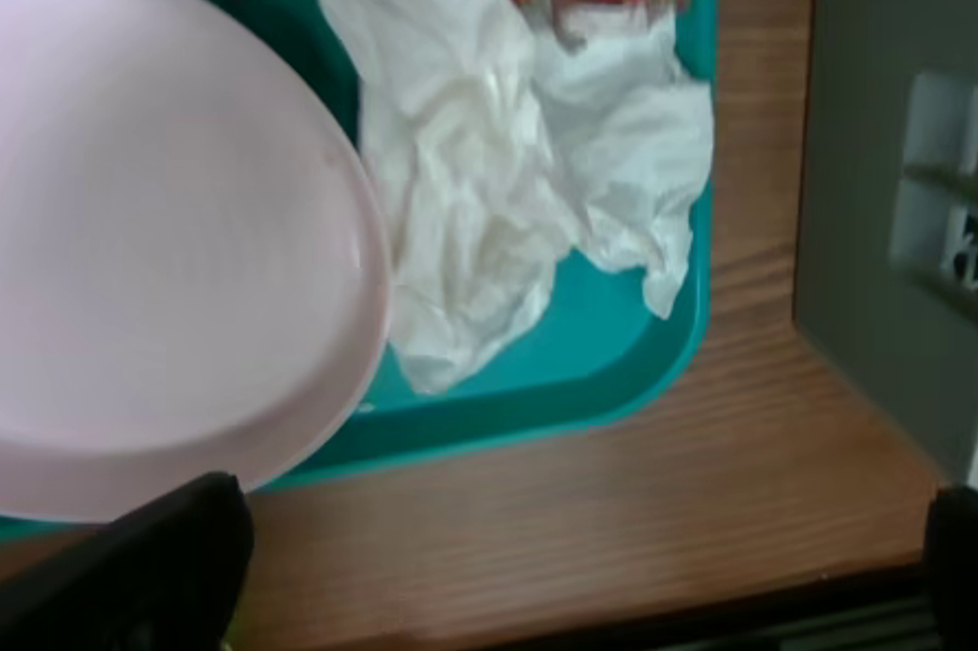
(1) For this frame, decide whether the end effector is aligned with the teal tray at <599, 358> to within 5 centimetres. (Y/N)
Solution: N
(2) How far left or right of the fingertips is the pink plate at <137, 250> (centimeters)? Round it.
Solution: 14 centimetres to the left
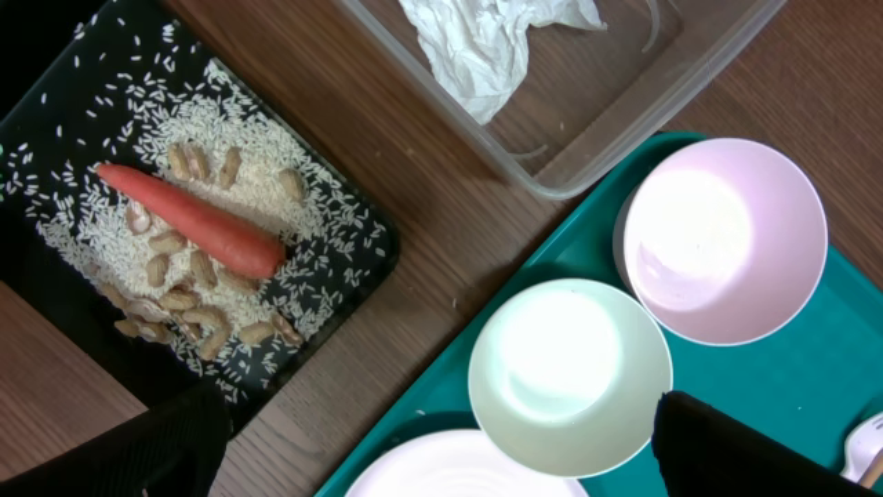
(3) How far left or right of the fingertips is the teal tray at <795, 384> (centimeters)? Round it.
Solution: 24 centimetres to the right
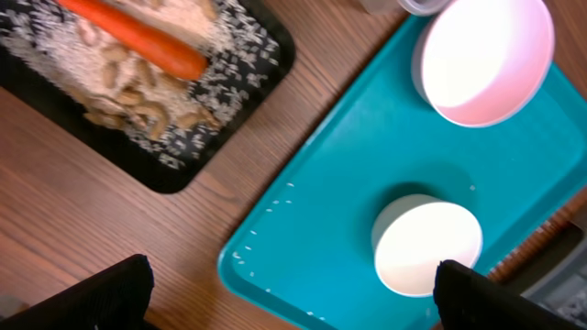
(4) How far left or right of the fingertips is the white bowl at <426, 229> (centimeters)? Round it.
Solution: 15 centimetres to the right
